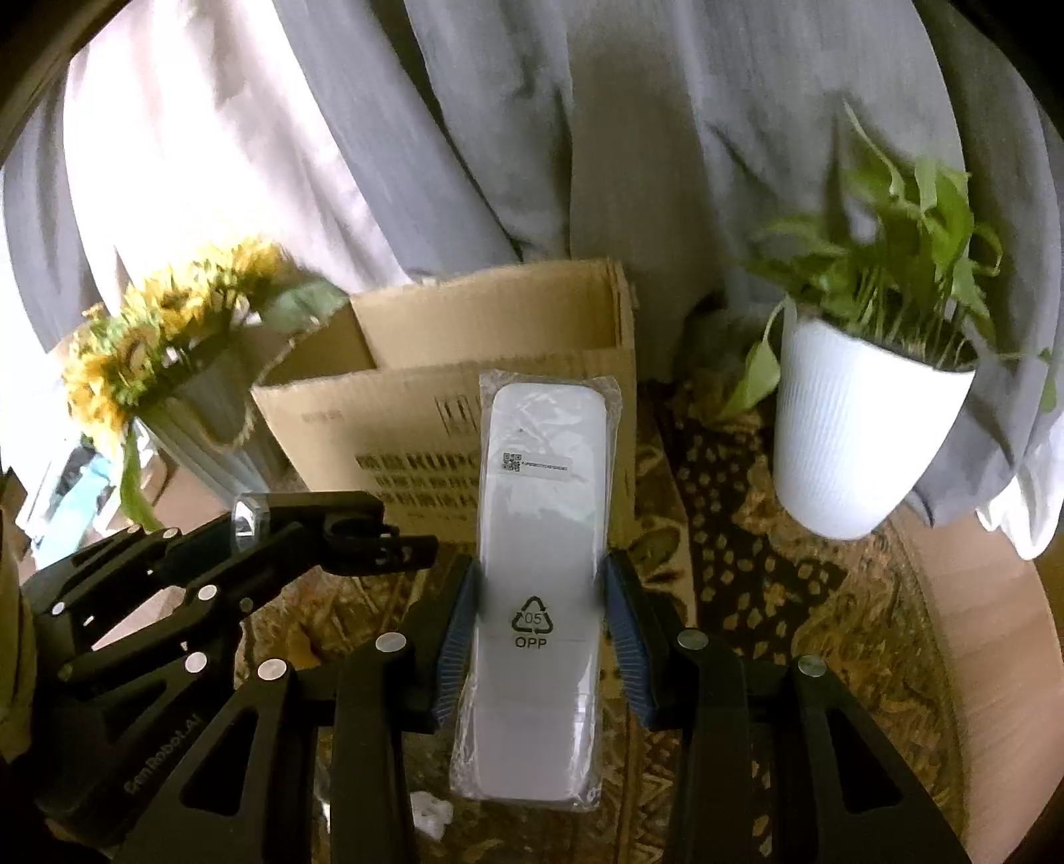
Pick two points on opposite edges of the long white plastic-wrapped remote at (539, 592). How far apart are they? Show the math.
True size ~ 3.1 cm
Opposite edges: (482, 589), (600, 596)
Size in the image = sqrt((600 - 482)**2 + (596 - 589)**2) = 118 px
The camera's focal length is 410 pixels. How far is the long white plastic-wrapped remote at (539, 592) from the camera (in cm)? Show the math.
Depth = focal length * true size / size in the image = 410 * 3.1 / 118 = 10.8 cm
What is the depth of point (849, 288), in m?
0.147
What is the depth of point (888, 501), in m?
0.197
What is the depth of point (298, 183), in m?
0.282
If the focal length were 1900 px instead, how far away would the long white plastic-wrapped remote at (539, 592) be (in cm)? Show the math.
Depth = focal length * true size / size in the image = 1900 * 3.1 / 118 = 49.9 cm
